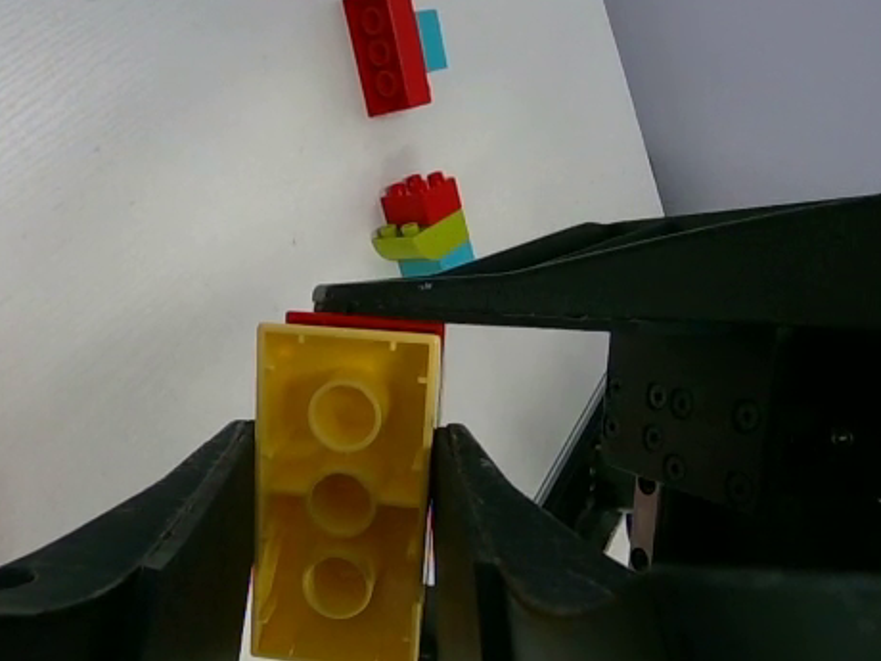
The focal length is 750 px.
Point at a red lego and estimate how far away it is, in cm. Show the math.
Position in the image: (380, 12)
Edges: (355, 54), (419, 40)
Size in the image = √((419 - 355)² + (54 - 40)²) = 66 px
Actual size ≈ 3.5 cm
Distance from the camera = focal length · actual size / size in the image = 750 · 3.5 / 66 = 39.8 cm
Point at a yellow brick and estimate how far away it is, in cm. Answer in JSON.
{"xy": [345, 420], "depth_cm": 13.1}
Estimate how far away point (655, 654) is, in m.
0.036
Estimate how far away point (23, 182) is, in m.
0.282
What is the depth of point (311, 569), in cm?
13.3
